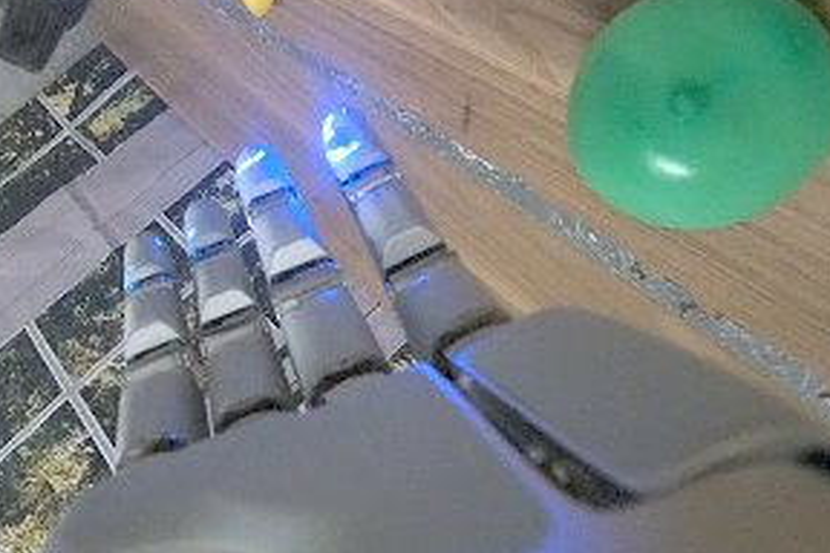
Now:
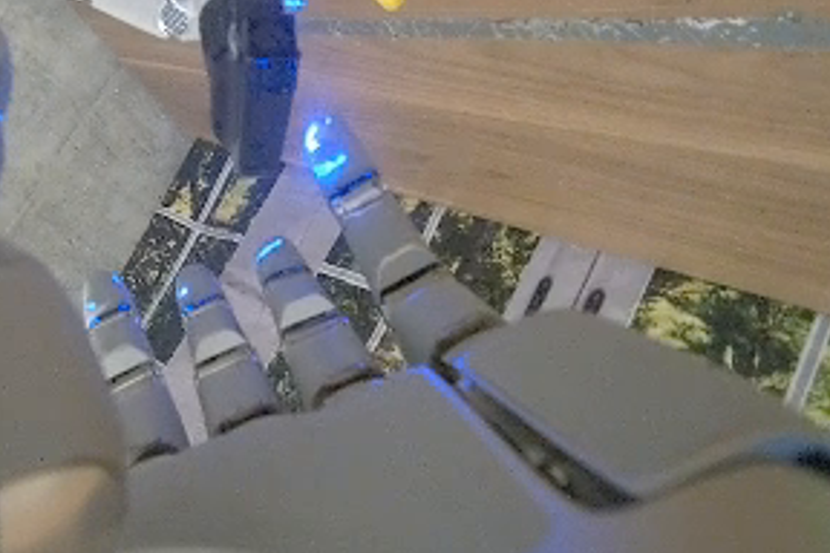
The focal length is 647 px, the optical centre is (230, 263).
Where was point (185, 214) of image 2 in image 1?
[62, 111]
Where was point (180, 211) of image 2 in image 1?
[58, 105]
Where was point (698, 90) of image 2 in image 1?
[458, 207]
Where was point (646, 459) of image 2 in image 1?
on the gripper
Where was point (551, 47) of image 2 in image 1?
[370, 115]
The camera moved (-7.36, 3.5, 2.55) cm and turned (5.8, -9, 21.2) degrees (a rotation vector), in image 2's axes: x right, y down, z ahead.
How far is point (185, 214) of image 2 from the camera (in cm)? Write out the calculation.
Same point in image 1: (62, 111)
Lens distortion: small, but non-square pixels can throw off triangulation
Estimated depth: about 101.6 cm
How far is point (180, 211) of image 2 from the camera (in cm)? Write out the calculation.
Same point in image 1: (58, 105)
Lens distortion: small, but non-square pixels can throw off triangulation
Estimated depth: about 102.9 cm
